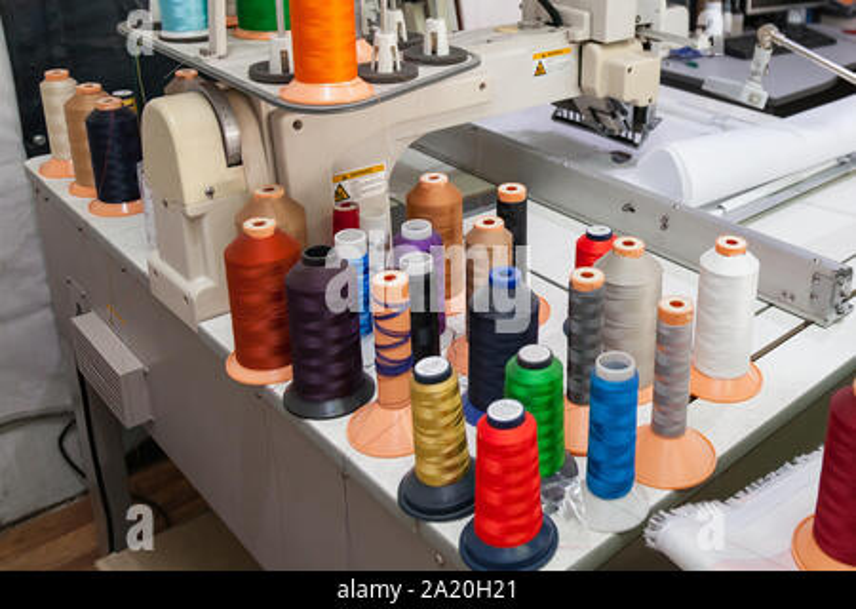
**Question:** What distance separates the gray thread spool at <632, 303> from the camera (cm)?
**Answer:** 135

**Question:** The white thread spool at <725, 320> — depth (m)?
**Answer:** 1.39

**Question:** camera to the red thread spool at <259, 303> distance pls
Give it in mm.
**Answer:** 1409

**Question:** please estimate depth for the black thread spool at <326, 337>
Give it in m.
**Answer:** 1.36

